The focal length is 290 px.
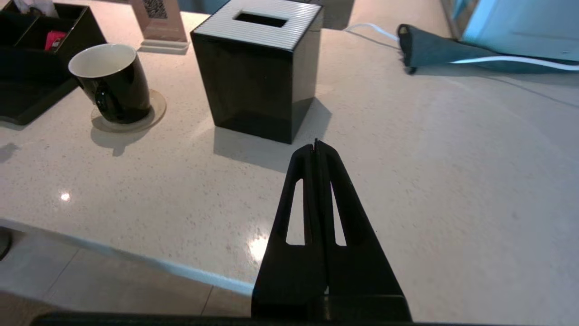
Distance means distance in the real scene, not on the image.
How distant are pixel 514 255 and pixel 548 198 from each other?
0.117 m

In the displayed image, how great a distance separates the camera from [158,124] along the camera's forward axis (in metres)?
0.470

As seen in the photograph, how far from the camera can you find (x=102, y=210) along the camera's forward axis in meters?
0.369

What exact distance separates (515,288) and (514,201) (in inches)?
4.85

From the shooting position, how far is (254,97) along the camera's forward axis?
0.400 meters

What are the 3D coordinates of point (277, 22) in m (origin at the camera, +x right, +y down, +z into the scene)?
(-0.023, -0.186, 0.387)

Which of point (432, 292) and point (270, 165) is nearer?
point (432, 292)

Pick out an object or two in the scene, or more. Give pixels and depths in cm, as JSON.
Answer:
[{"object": "black cup", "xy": [111, 82], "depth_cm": 39.7}]

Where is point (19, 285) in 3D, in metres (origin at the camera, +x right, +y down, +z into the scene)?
(-1.067, 0.470, 1.125)

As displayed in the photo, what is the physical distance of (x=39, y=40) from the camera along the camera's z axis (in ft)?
1.731

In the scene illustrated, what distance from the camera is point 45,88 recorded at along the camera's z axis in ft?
1.708

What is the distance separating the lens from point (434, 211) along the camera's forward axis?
37.9cm

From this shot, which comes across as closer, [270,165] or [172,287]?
[270,165]

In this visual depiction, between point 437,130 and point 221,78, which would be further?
point 437,130

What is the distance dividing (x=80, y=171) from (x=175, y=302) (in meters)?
0.835

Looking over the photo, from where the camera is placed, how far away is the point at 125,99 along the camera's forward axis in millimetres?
425

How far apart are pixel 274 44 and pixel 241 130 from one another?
0.520ft

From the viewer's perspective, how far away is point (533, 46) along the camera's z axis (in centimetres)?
56.6
